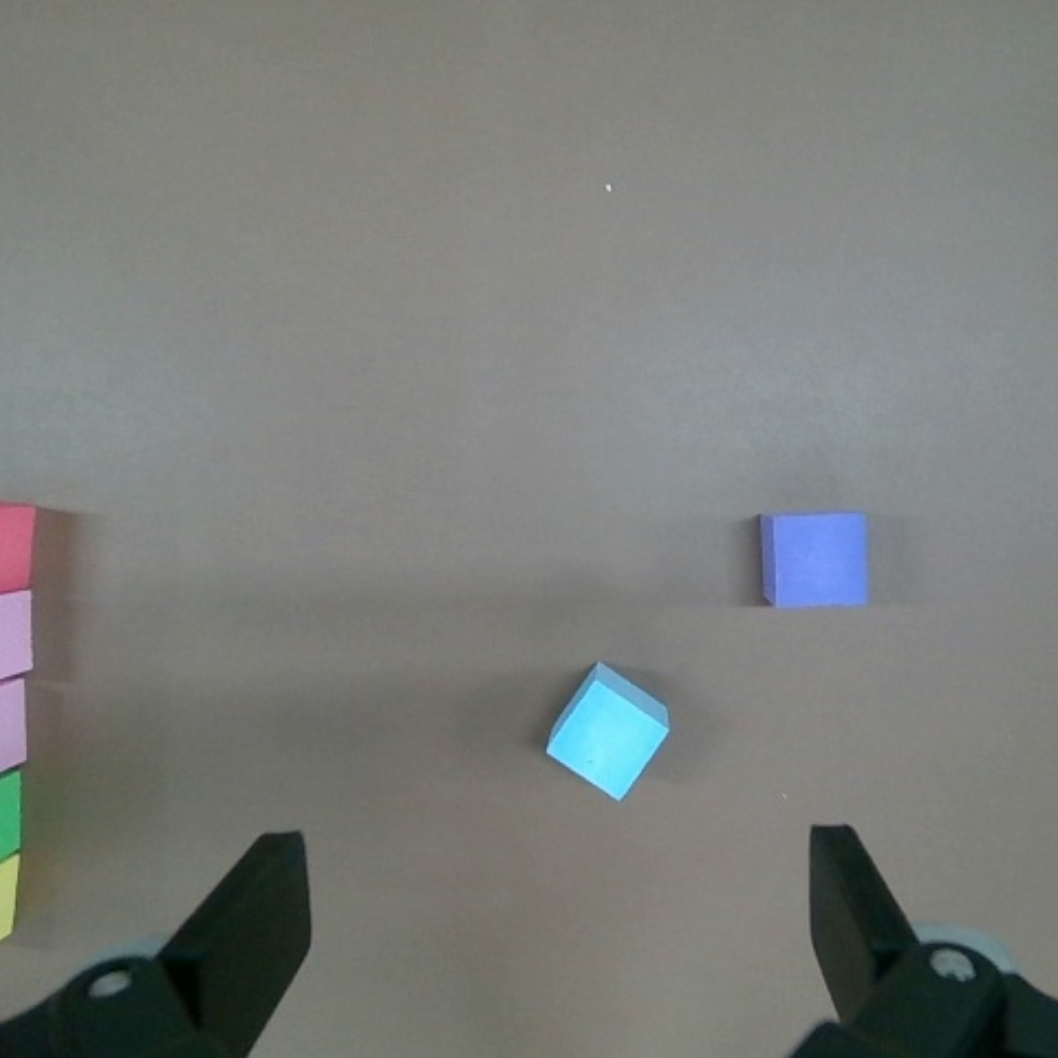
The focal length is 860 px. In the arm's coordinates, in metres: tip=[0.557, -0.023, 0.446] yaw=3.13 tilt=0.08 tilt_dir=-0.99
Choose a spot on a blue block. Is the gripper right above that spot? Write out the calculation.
Blue block: at (613, 726)
Going straight down, the gripper lands at: (623, 584)
Error right in the image ≈ -0.006 m
Error up in the image ≈ -0.087 m
Image right, in the arm's axes = (cos(yaw), sin(yaw)) = (cos(3.13), sin(3.13)) = (-1.000, 0.012)
Image up, in the arm's axes = (-sin(yaw), cos(yaw)) = (-0.012, -1.000)
Move = error right · image right + error up · image up = -0.006 · (-1.000, 0.012) + (-0.087) · (-0.012, -1.000) = (0.007, 0.087) m
Goal = tip + move = (0.557, -0.023) + (0.007, 0.087) = (0.564, 0.064) m
Distance to move = √(0.007² + 0.087²) = 0.087 m
Lined up (within 0.02 m)? 0.087 ≥ 0.02, so no
